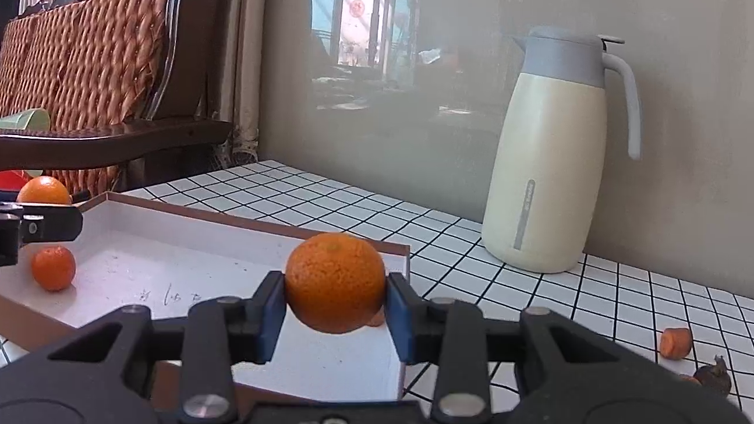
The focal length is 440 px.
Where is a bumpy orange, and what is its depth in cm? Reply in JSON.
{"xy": [335, 281], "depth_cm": 12.7}
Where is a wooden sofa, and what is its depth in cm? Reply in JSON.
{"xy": [84, 74], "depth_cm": 86.8}
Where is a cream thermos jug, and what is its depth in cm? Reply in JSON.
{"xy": [549, 156], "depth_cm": 42.1}
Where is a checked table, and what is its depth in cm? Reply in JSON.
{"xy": [608, 308], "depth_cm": 37.5}
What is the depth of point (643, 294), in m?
0.399
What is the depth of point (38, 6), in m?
1.359
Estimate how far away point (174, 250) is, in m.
0.424
